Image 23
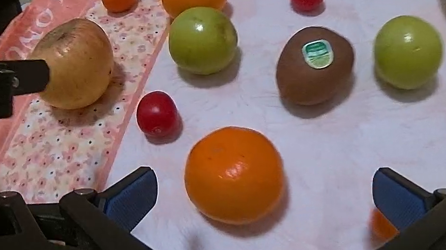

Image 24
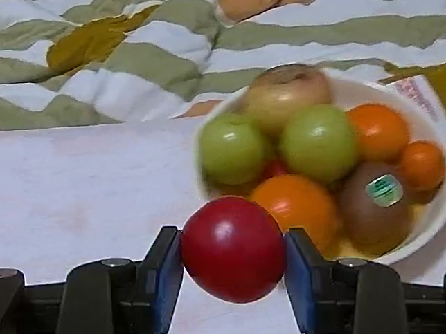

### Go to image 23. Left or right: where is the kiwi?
Right

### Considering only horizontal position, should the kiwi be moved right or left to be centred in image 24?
Left

